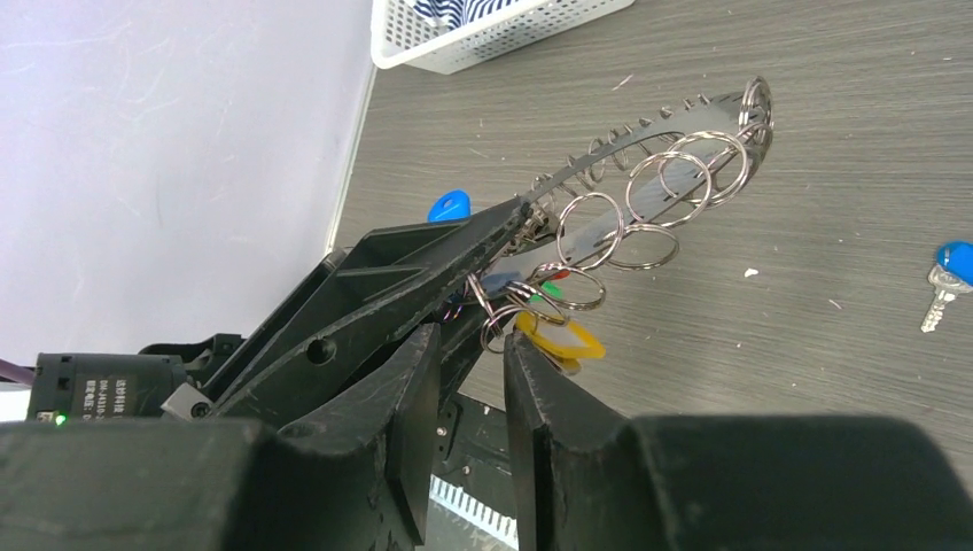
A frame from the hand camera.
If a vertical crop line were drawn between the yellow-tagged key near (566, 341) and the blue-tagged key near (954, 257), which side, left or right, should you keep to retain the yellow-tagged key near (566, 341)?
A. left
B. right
A
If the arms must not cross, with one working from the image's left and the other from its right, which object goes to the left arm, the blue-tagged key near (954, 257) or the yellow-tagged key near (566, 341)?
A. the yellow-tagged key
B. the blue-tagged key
A
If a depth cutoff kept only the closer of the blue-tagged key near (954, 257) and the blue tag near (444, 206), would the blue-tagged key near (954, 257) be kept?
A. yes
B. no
B
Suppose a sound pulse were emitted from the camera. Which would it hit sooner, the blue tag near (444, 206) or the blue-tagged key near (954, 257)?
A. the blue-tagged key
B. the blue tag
B
